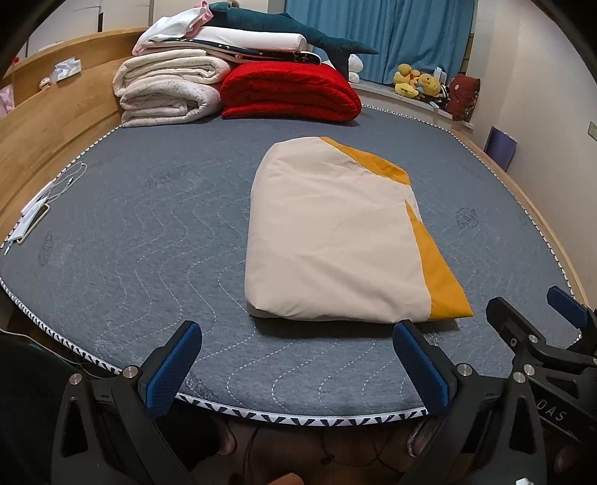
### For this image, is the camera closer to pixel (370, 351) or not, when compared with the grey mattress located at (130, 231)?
Yes.

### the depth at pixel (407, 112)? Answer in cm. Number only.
109.4

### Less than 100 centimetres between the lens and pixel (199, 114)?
Yes.

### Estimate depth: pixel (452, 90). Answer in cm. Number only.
91.0

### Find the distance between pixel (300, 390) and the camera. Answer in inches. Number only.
7.0

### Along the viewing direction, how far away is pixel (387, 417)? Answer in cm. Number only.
16.2

